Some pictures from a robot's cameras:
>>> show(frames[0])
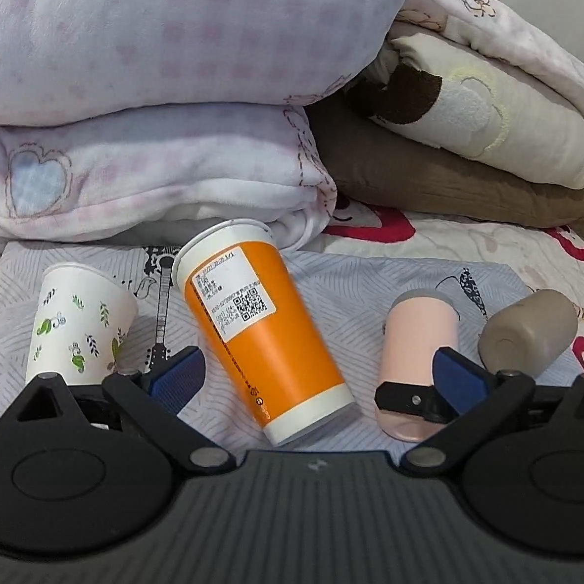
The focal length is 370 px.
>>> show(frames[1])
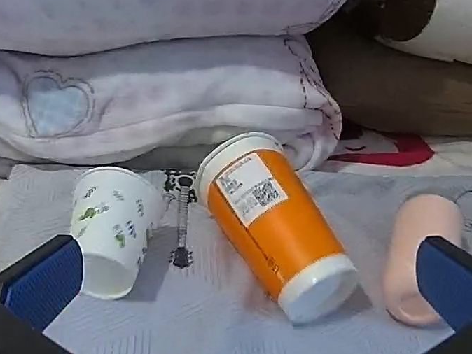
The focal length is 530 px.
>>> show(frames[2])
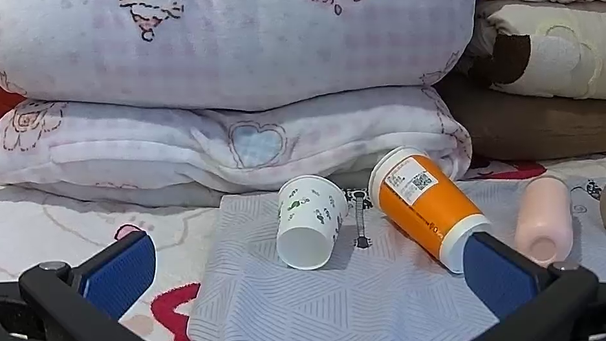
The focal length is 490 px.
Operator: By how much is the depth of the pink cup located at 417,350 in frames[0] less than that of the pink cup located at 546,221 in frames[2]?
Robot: 0.163 m
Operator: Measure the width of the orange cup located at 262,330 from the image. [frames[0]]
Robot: 0.065 m
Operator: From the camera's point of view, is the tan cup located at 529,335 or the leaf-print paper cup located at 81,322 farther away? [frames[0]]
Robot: the tan cup
